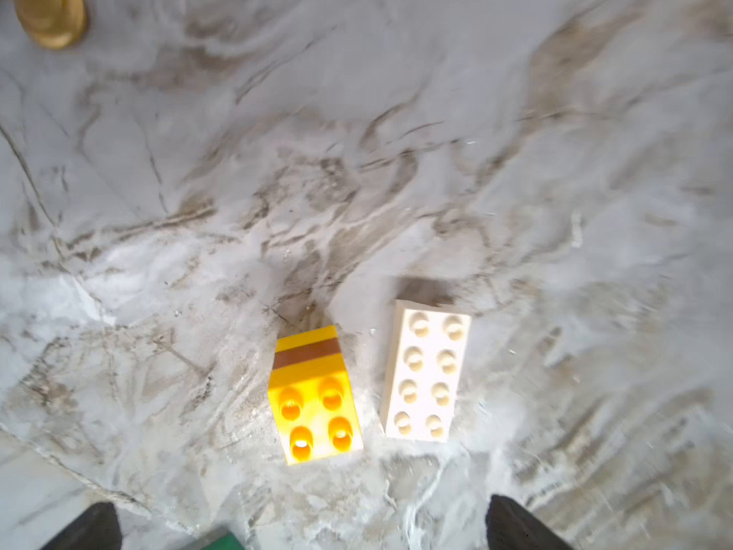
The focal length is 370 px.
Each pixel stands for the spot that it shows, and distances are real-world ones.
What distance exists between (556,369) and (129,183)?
24.0 cm

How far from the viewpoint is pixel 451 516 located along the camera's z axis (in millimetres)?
227

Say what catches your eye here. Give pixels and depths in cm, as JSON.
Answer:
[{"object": "yellow-brown-yellow stick", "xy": [316, 394], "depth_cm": 14.0}, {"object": "white brick", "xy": [427, 371], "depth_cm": 18.7}]

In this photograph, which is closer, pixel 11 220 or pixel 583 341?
pixel 11 220

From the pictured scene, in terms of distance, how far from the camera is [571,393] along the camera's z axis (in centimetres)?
22.4

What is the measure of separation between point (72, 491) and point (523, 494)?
0.269 meters

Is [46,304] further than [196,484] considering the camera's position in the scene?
No

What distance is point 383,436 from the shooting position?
0.692ft

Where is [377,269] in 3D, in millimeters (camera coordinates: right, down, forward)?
(4, -2, 195)

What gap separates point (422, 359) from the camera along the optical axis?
0.183m

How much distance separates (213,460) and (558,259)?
0.696ft

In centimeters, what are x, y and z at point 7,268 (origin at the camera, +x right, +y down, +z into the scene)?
(-18.4, -0.4, 16.3)

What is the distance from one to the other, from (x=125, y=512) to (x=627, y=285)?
0.998 feet

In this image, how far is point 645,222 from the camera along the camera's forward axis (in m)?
0.213

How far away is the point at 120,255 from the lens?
0.564 feet

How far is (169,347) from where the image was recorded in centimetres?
18.3

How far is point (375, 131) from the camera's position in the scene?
0.184 meters
